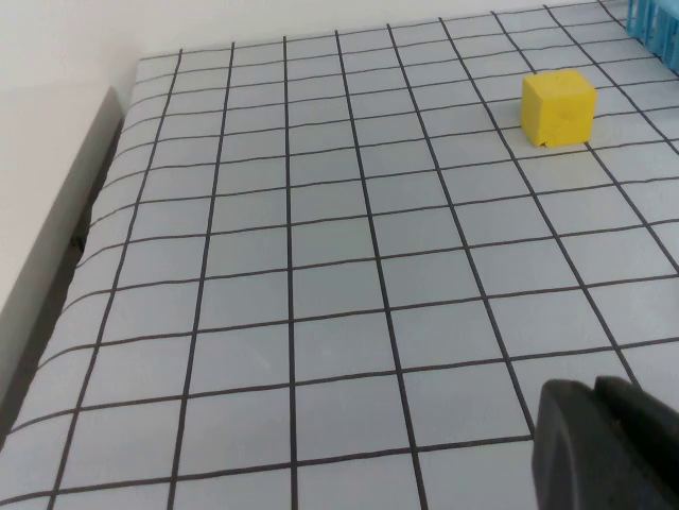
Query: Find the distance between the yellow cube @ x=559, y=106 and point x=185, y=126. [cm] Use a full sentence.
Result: The 3D distance between the yellow cube @ x=559, y=106 and point x=185, y=126 comes to 28.6 cm.
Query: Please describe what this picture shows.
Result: The picture shows a white surface marked with a grid of black lines, on which a yellow cube rests near a partly visible blue object in the upper right, with part of a dark gripper at the lower right.
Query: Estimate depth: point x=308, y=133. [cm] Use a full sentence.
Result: Point x=308, y=133 appears at a camera distance of 49.5 cm.
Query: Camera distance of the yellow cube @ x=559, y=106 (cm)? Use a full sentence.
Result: Relative to the camera, the yellow cube @ x=559, y=106 sits at a depth of 42.4 cm.
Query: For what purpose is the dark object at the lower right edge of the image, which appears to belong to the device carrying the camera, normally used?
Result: It appears to be a gripper, which is normally used for grasping and holding objects.
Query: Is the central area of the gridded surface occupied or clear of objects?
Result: Clear of objects.
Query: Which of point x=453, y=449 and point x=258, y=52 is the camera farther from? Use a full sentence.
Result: In terms of distance to the camera, between point x=453, y=449 and point x=258, y=52 the larger belongs to point x=258, y=52.
